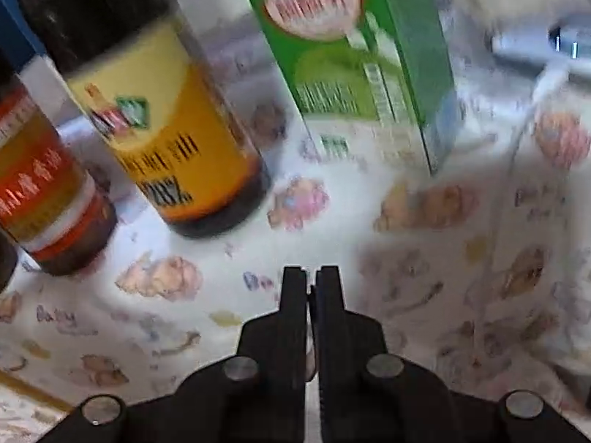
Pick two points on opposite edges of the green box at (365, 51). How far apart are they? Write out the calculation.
True span: about 7.0 cm
Edge pixels: (284, 75), (442, 30)
Span in pixels = sqrt((442 - 284)^2 + (75 - 30)^2) = 164 px
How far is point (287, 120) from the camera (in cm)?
26.0
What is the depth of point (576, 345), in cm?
24.8
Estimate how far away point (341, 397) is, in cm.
7.3
